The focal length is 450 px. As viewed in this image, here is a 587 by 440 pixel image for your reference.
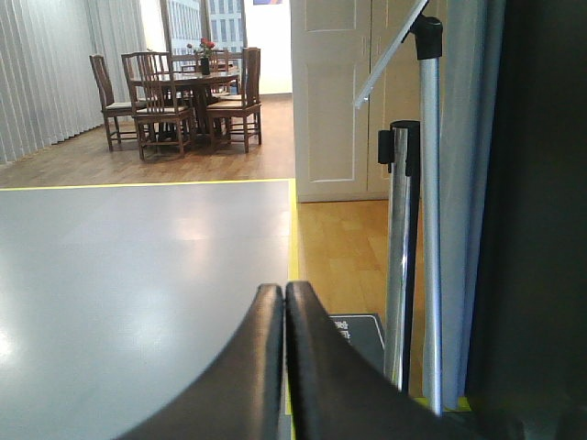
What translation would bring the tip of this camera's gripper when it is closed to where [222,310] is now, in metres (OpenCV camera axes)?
(-0.241, 0.402, 1.714)

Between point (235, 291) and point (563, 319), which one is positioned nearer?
point (563, 319)

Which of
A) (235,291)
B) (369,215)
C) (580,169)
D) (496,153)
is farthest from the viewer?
(369,215)

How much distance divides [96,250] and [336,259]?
1263 mm

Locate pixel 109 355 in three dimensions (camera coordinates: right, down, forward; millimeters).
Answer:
(-611, 539, 1624)

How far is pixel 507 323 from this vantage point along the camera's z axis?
3.279ft

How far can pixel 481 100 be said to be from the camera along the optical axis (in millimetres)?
970

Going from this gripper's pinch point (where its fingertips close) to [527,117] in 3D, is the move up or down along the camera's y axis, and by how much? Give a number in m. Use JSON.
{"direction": "up", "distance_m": 0.191}

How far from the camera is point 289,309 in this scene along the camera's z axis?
10.0 centimetres

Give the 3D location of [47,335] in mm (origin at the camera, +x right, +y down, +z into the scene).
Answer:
(-897, 504, 1755)

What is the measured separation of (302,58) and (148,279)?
1.45 metres

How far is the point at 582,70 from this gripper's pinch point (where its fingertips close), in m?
0.78

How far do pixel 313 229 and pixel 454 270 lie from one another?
4.666ft

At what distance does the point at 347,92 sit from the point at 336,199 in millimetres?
658

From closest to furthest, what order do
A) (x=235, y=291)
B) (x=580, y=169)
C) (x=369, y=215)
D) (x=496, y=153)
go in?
(x=580, y=169) → (x=496, y=153) → (x=235, y=291) → (x=369, y=215)

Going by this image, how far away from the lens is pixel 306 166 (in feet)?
9.17

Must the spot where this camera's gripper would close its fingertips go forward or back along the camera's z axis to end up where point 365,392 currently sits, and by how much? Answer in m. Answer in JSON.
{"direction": "back", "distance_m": 0.051}

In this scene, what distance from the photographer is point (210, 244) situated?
7.826 feet

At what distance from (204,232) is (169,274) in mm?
456

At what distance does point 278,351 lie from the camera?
0.09 m

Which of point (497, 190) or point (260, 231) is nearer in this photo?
point (497, 190)

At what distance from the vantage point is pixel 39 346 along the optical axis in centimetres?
169.1

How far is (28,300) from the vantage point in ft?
6.57

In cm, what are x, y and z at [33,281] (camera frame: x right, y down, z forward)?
(-116.6, 36.8, 215.2)

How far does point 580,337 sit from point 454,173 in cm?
42.1

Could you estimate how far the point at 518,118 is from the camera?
888 millimetres

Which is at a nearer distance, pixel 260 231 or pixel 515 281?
pixel 515 281
